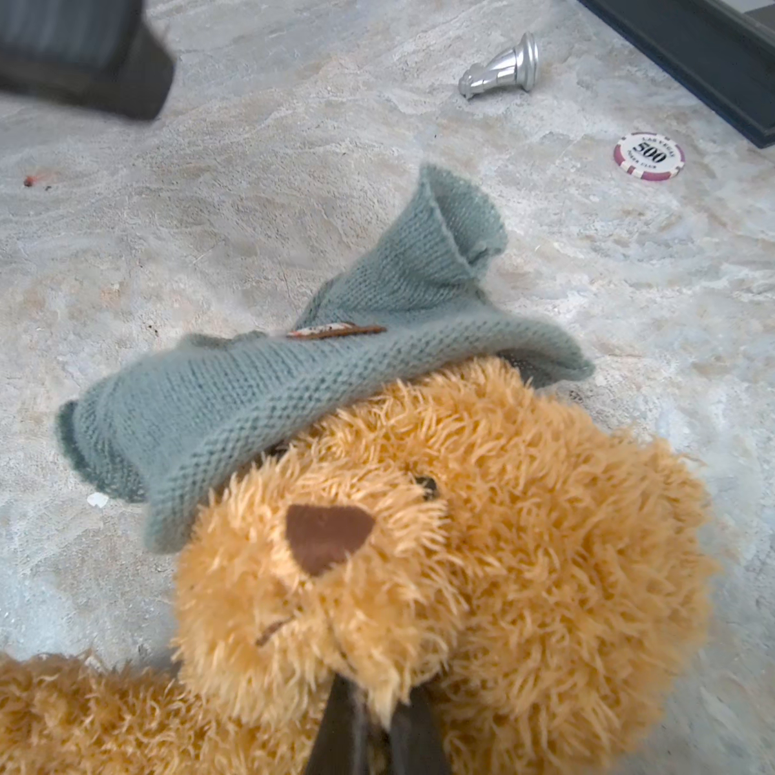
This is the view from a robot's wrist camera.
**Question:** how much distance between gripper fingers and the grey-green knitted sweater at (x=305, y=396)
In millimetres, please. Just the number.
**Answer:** 56

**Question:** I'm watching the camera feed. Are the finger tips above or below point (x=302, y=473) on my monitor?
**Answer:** below

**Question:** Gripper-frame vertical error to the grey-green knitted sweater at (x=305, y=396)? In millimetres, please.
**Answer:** up 48

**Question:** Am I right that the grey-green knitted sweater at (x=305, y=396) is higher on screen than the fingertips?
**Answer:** yes

